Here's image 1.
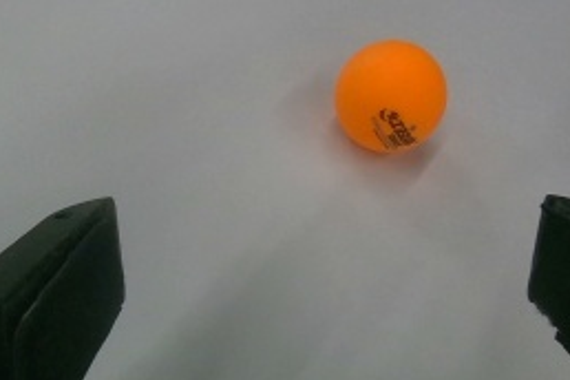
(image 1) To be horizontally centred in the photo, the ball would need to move left.
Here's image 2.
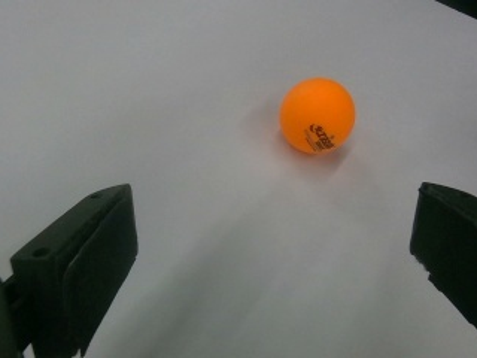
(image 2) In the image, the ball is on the right.
